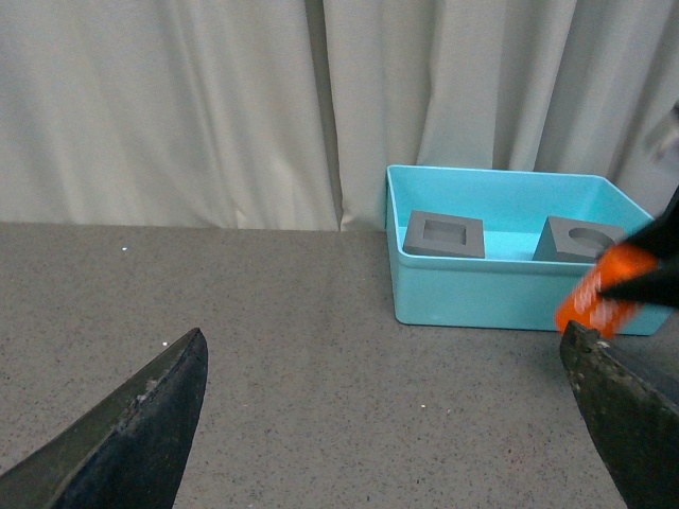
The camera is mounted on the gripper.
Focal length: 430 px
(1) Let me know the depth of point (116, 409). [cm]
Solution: 7.0 cm
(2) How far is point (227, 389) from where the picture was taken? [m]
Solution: 0.408 m
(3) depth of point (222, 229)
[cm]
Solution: 66.0 cm
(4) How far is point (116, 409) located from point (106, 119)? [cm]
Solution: 61.3 cm
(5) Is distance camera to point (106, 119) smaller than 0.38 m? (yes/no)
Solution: No
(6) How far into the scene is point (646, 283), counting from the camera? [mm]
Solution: 266 mm
